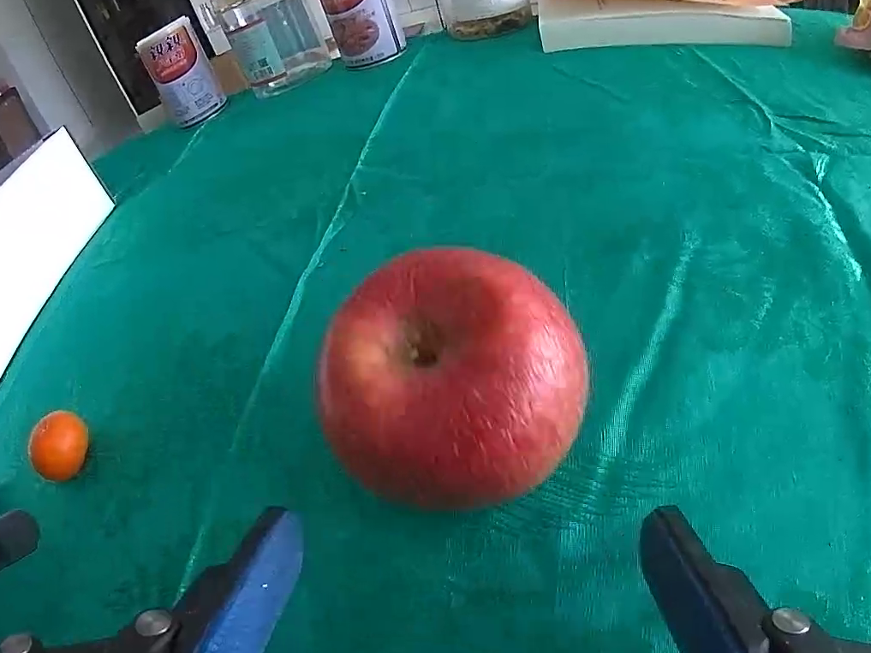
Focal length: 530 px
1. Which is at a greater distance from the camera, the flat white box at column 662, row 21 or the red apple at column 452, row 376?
the flat white box
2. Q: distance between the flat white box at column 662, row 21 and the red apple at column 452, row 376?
14 in
